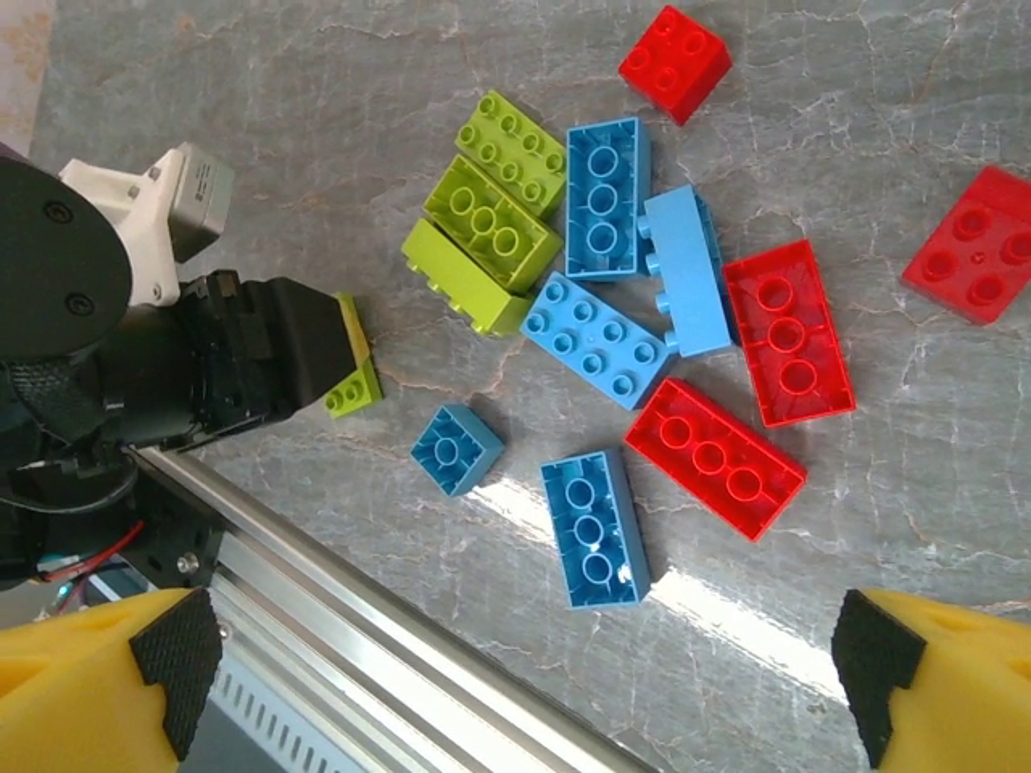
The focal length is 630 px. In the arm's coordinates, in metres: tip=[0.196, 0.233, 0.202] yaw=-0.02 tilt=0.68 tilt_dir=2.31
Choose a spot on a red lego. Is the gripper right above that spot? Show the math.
Red lego: at (743, 479)
Going straight down, the gripper lands at: (736, 481)
Gap right in the image ≈ 0.002 m
Gap up in the image ≈ 0.000 m
Image right, in the arm's axes = (cos(yaw), sin(yaw)) = (cos(-0.02), sin(-0.02)) = (1.000, -0.020)
Image up, in the arm's axes = (-sin(yaw), cos(yaw)) = (0.020, 1.000)
Move = gap right · image right + gap up · image up = 0.002 · (1.000, -0.020) + 0.000 · (0.020, 1.000) = (0.002, 0.000) m
Target = tip + move = (0.196, 0.233) + (0.002, 0.000) = (0.198, 0.233) m
Distance to move = √(0.002² + 0.000²) = 0.002 m
Lined up (within 0.02 m)? 0.002 < 0.02, so yes
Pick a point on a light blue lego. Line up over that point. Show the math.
Light blue lego: at (585, 487)
Going straight down, the gripper lands at: (736, 481)
Gap right in the image ≈ -0.066 m
Gap up in the image ≈ -0.007 m
Image right, in the arm's axes = (cos(yaw), sin(yaw)) = (cos(-0.02), sin(-0.02)) = (1.000, -0.020)
Image up, in the arm's axes = (-sin(yaw), cos(yaw)) = (0.020, 1.000)
Move = gap right · image right + gap up · image up = -0.066 · (1.000, -0.020) + (-0.007) · (0.020, 1.000) = (-0.066, -0.006) m
Target = tip + move = (0.196, 0.233) + (-0.066, -0.006) = (0.130, 0.227) m
Distance to move = √((-0.066)² + (-0.006)²) = 0.066 m
Lined up before the move (within 0.02 m)? 0.066 ≥ 0.02, so no
